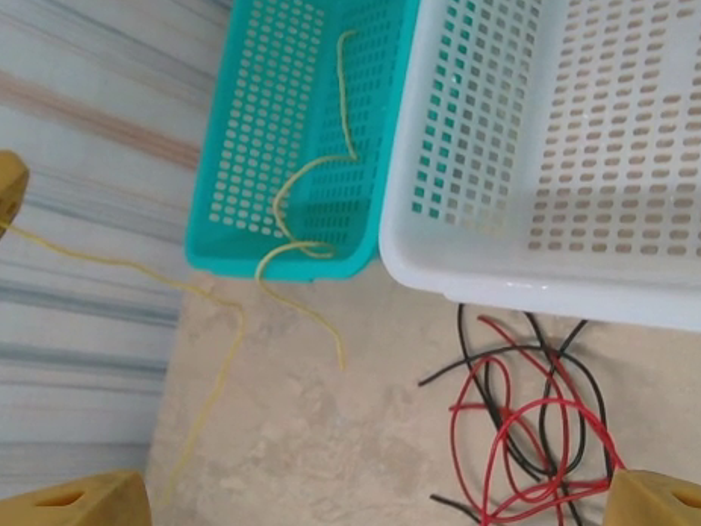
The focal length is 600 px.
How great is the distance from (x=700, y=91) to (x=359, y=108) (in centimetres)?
31.6

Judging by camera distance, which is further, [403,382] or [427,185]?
[403,382]

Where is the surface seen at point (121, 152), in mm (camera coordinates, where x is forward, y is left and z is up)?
(786, 296, 143)

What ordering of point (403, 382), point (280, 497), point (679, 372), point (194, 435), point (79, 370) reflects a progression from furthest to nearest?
point (79, 370), point (194, 435), point (280, 497), point (403, 382), point (679, 372)

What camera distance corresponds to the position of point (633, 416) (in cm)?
34.6

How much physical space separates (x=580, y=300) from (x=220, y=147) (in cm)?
41.2

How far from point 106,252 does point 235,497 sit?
36.3 centimetres

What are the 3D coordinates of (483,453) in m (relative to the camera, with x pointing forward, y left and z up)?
(0.414, -0.094, -0.135)

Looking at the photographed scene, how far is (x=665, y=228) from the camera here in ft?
1.149

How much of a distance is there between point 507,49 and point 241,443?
457 mm

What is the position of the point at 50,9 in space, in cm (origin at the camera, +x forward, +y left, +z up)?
(71.7, 35.1, 29.6)

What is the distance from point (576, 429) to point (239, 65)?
0.455 m

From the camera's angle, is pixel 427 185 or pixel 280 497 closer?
pixel 427 185

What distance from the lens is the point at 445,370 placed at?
0.448 metres

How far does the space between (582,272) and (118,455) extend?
680mm

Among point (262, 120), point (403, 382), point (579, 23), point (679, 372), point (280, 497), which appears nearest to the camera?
point (679, 372)

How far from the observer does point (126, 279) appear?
0.799 m

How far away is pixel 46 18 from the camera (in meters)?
0.714

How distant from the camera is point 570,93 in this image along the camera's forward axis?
0.417m

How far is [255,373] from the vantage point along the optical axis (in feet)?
2.079

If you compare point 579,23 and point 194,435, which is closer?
point 579,23

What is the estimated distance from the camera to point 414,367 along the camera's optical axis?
0.477 m

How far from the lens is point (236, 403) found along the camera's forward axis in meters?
0.646
